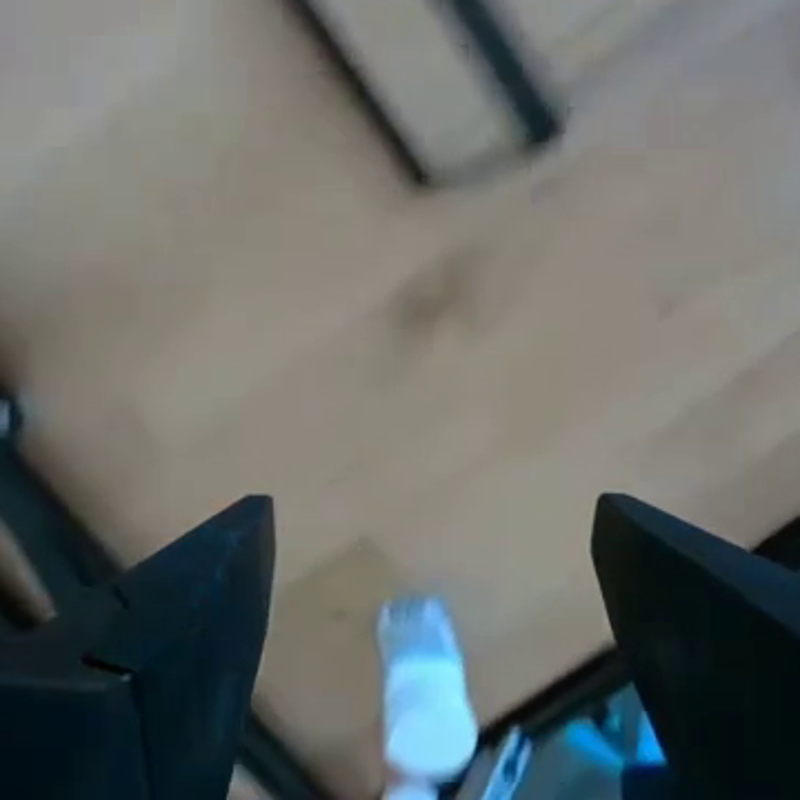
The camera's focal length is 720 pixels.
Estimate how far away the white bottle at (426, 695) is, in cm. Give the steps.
True span ≈ 3.8 cm
Opposite edges: (386, 698), (468, 693)
Span in the image = √((468 − 386)² + (698 − 693)²) = 82 px
Distance = focal length × true span / span in the image = 720 × 3.8 / 82 = 33.4 cm
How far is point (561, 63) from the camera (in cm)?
32.8
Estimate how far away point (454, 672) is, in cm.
34.0
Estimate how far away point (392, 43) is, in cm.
28.1
